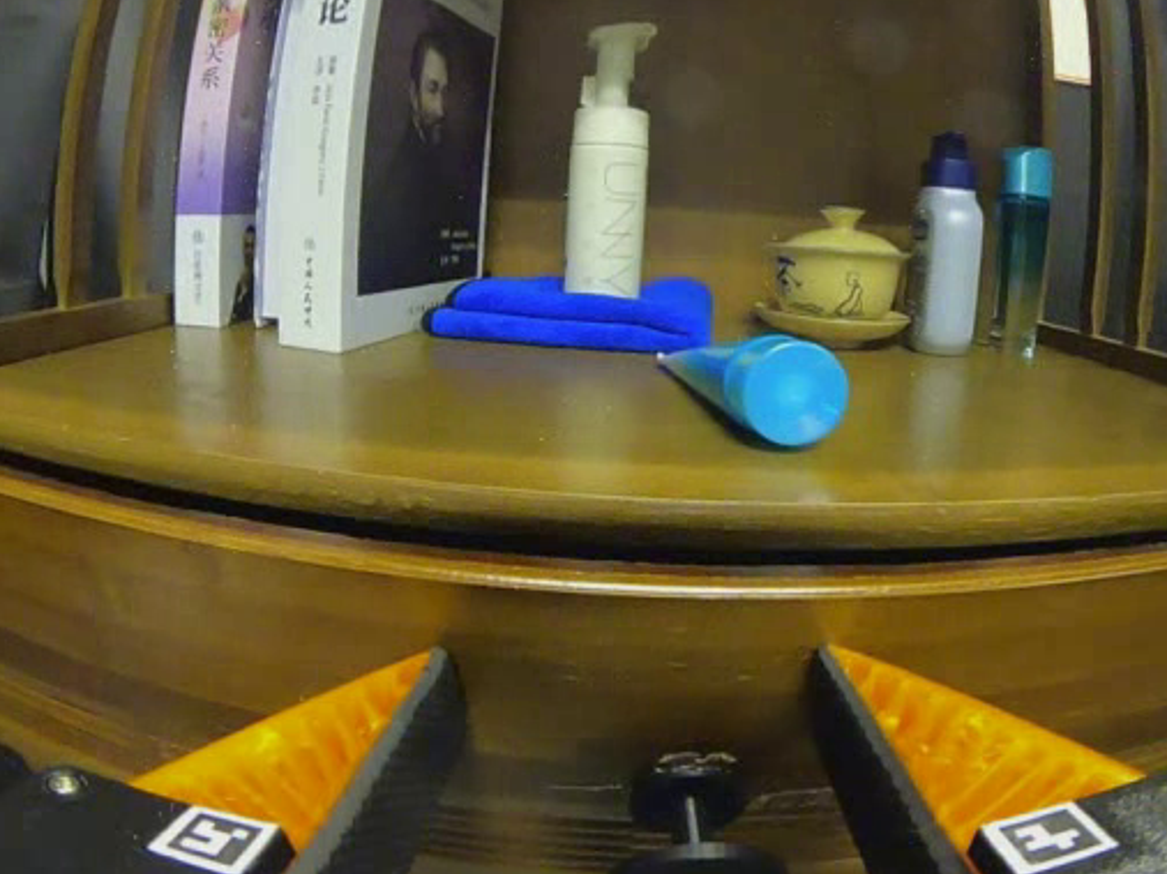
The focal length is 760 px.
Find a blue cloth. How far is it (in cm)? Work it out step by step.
Position in the image: (506, 310)
Edge pixels: (432, 310), (711, 315)
Size in the image = √((711 - 432)² + (315 - 310)²) = 279 px
Actual size ≈ 13.5 cm
Depth = focal length · actual size / size in the image = 760 · 13.5 / 279 = 36.8 cm
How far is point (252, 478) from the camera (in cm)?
16.2
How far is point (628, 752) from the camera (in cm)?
14.5
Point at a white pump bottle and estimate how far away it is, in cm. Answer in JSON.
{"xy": [607, 125], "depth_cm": 38.5}
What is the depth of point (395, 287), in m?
0.345
